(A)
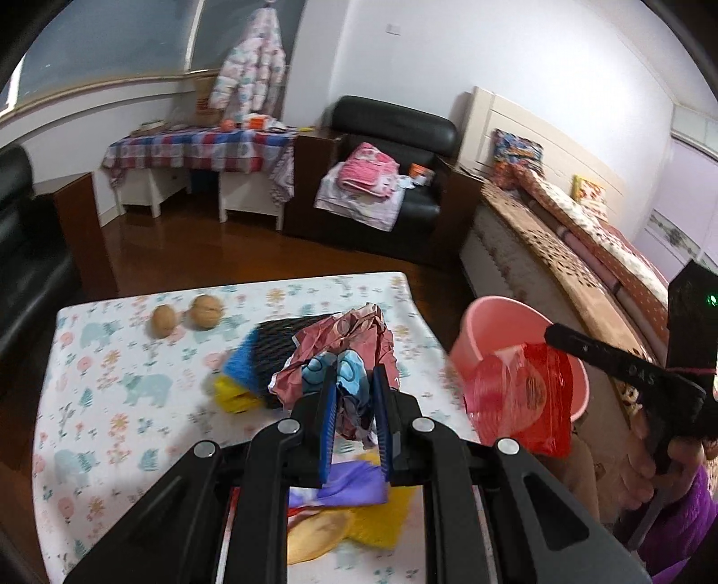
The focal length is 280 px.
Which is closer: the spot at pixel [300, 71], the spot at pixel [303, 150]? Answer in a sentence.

Weighing the spot at pixel [300, 71] against the spot at pixel [303, 150] for camera distance, the nearer is the spot at pixel [303, 150].

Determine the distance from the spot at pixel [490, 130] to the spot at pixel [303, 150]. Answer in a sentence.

The real-world distance between the spot at pixel [490, 130] and the spot at pixel [303, 150] is approximately 1.3 m.

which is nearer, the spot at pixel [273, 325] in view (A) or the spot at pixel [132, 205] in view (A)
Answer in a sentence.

Weighing the spot at pixel [273, 325] in view (A) against the spot at pixel [132, 205] in view (A) for camera distance, the nearer is the spot at pixel [273, 325] in view (A).

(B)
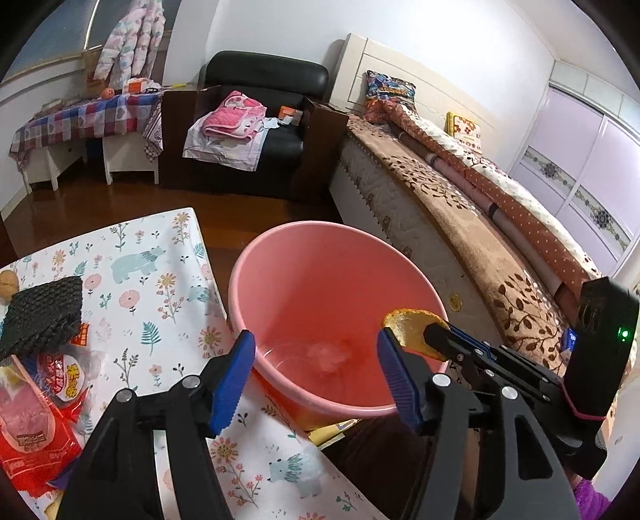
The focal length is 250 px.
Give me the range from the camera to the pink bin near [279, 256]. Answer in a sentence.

Seen from the camera, the pink bin near [279, 256] lies at a depth of 0.3 m.

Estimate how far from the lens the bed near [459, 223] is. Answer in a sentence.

Looking through the camera, the bed near [459, 223] is about 0.5 m away.

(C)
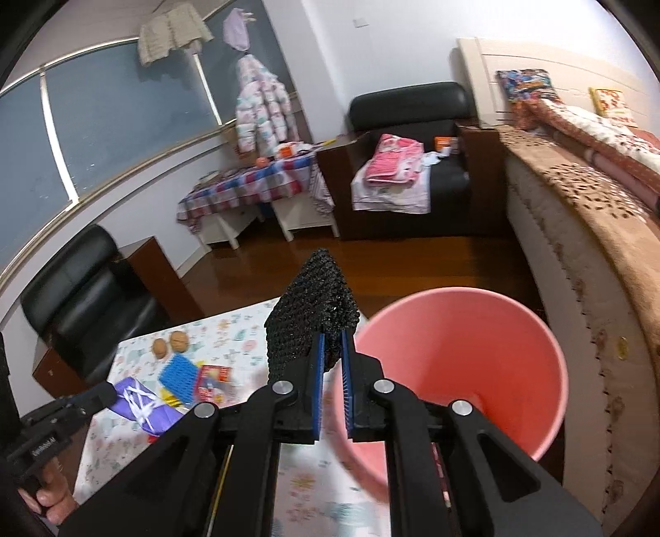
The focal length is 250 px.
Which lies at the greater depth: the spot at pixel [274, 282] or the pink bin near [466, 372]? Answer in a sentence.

For the spot at pixel [274, 282] versus the pink bin near [466, 372], the deeper object is the spot at pixel [274, 282].

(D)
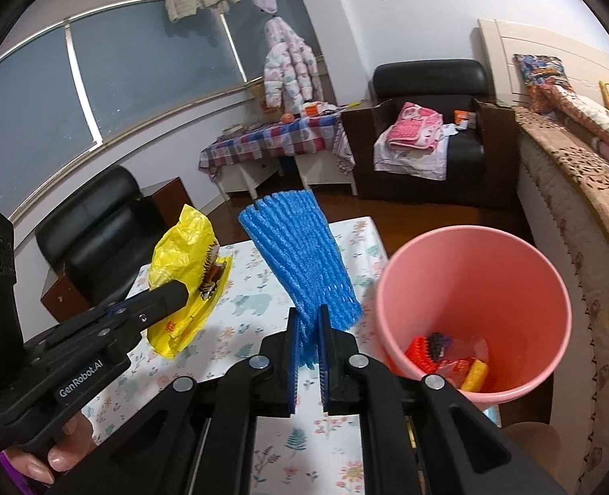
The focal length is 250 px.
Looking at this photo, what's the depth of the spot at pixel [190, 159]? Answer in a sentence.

The spot at pixel [190, 159] lies at roughly 1.9 m from the camera.

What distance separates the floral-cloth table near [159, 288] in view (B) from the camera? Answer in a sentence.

Looking through the camera, the floral-cloth table near [159, 288] in view (B) is about 0.2 m away.

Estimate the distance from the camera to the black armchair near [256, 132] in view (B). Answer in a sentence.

By my estimate, the black armchair near [256, 132] in view (B) is 1.0 m from the camera.

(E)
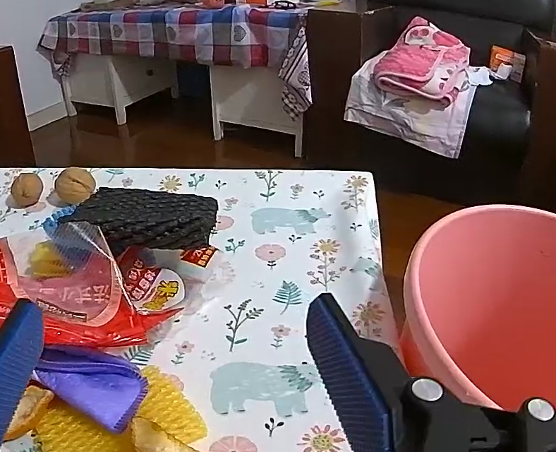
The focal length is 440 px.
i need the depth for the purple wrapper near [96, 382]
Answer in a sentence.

The camera depth at the purple wrapper near [96, 382] is 0.2 m.

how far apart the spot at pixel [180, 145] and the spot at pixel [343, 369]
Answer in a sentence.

The straight-line distance between the spot at pixel [180, 145] and the spot at pixel [343, 369] is 1.7 m.

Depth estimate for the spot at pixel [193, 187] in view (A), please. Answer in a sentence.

The range from the camera to the spot at pixel [193, 187] in view (A) is 1.7 m.

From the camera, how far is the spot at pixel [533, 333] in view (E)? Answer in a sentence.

The camera depth at the spot at pixel [533, 333] in view (E) is 0.4 m.

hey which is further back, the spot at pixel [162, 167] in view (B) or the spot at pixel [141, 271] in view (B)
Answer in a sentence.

As for the spot at pixel [162, 167] in view (B) and the spot at pixel [141, 271] in view (B), the farther away is the spot at pixel [162, 167] in view (B).

